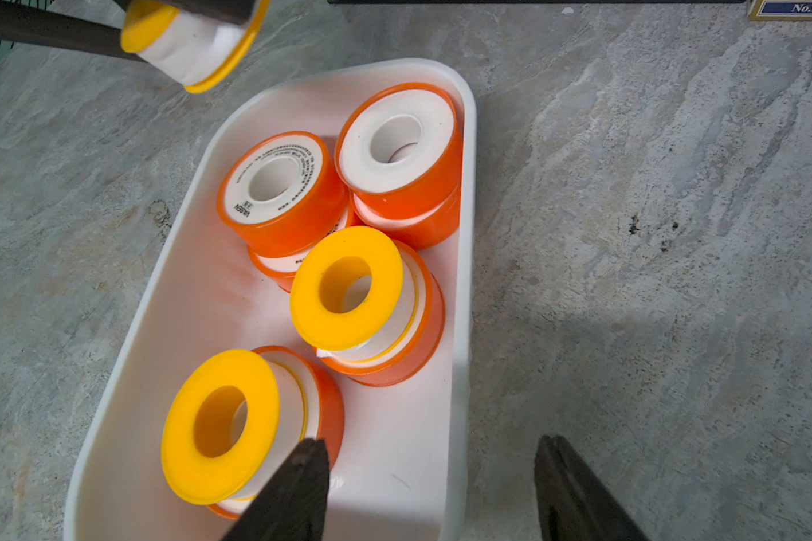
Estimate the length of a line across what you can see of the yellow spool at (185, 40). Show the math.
Real size ≈ 5.2 cm
Opposite edges: (131, 53), (261, 24)
Size in pixels = √((261 - 131)² + (53 - 24)²) = 133 px
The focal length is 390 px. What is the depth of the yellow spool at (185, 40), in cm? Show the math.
Distance from the camera = focal length × real size / size in pixels = 390 × 5.2 / 133 = 15.2 cm
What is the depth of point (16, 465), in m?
0.243
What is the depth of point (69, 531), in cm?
14.5
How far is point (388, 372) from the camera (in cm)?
18.4
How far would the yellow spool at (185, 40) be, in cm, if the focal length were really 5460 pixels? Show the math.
Distance from the camera = focal length × real size / size in pixels = 5460 × 5.2 / 133 = 213.5 cm
